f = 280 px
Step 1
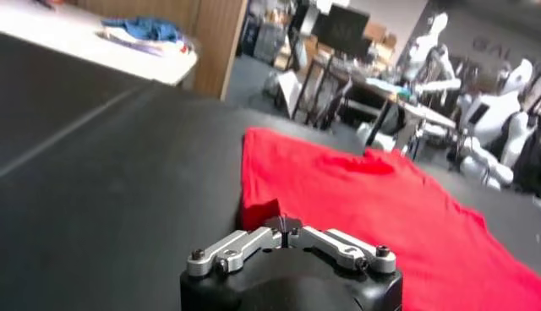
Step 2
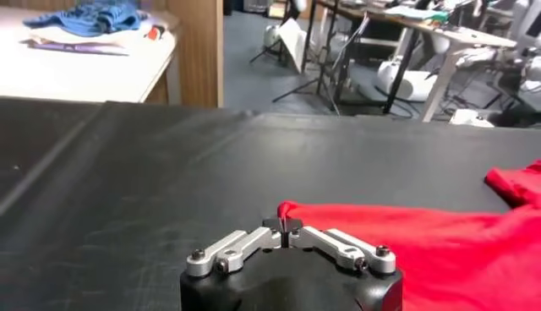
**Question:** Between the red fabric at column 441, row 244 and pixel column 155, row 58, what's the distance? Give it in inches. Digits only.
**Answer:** 25.9

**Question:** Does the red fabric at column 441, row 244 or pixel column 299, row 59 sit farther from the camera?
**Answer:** pixel column 299, row 59

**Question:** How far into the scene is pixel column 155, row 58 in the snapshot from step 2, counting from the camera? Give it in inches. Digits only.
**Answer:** 25.4

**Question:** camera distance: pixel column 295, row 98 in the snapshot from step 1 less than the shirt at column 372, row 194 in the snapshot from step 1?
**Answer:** no

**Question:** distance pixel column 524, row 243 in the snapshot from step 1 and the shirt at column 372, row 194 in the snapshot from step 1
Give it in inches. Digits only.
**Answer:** 14.6

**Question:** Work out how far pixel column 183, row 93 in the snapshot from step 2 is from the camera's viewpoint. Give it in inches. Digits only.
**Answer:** 40.1

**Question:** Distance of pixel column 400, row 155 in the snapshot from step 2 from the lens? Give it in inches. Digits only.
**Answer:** 15.7

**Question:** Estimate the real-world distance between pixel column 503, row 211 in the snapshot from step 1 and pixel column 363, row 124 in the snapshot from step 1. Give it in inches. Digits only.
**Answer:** 107.0

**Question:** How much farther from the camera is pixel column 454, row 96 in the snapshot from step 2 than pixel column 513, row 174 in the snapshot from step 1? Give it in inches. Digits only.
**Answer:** 47.6

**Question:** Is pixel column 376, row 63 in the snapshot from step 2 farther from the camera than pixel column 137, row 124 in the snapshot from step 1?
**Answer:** yes

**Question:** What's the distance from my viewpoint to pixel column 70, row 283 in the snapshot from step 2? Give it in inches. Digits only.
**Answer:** 8.0

